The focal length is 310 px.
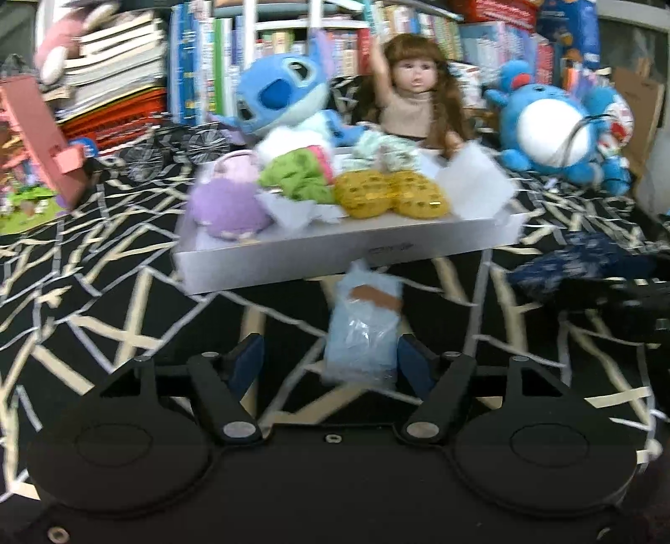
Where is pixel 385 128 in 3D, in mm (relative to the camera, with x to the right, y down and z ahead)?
(87, -228, 485)

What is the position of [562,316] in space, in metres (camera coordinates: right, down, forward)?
(0.174, 0.040, 0.189)

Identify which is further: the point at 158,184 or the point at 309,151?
the point at 158,184

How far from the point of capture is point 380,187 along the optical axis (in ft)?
0.934

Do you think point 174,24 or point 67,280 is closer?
point 67,280

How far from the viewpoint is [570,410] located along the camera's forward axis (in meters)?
0.052

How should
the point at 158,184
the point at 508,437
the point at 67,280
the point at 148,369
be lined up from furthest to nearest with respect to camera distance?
the point at 158,184 → the point at 67,280 → the point at 148,369 → the point at 508,437

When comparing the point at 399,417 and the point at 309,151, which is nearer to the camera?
the point at 399,417

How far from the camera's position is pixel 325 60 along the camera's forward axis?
0.421 metres

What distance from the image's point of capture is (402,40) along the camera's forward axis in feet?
1.278

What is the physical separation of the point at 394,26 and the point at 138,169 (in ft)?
1.812

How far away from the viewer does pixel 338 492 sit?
0.137 feet

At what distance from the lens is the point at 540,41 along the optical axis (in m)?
0.501

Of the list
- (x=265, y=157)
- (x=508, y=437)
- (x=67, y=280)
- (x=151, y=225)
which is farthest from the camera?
(x=265, y=157)

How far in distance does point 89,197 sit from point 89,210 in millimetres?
78

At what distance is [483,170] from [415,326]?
178mm

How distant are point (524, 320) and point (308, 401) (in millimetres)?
156

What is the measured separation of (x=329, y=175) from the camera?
0.321 meters

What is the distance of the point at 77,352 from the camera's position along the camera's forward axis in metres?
0.150

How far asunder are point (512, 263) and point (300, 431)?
252 millimetres

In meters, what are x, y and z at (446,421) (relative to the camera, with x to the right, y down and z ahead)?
(0.025, 0.035, 0.059)

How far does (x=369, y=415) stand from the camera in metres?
0.139

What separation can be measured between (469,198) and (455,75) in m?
0.297
